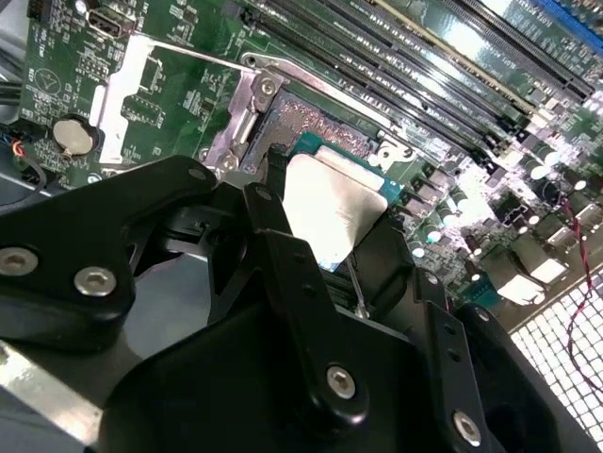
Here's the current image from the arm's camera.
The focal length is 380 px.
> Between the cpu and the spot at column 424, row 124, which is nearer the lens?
From the camera's viewpoint, the closer of the spot at column 424, row 124 and the cpu is the cpu.
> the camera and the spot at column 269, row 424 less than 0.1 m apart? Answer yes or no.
yes
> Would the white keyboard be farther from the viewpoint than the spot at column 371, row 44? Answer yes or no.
I don't see any white keyboard in this image.
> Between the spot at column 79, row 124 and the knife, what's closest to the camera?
There isn't a knife in this view.
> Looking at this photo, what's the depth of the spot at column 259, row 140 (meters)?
In this image, the depth of the spot at column 259, row 140 is roughly 0.192 m.
